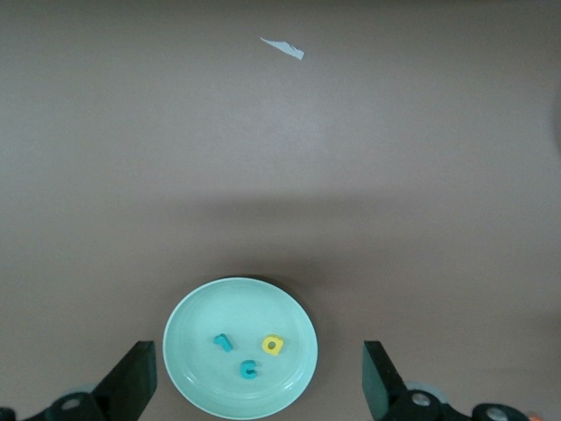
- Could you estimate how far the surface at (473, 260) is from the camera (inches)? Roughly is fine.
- 18 in
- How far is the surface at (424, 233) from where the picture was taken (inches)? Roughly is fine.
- 18 in
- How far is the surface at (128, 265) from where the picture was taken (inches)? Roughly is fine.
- 18 in
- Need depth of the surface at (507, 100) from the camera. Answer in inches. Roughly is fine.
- 17 in
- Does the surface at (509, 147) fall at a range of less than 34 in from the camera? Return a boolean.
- true
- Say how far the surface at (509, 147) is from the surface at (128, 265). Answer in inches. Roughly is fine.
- 20 in
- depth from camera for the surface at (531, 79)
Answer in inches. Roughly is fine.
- 16 in
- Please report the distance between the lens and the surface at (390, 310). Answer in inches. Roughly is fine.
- 18 in
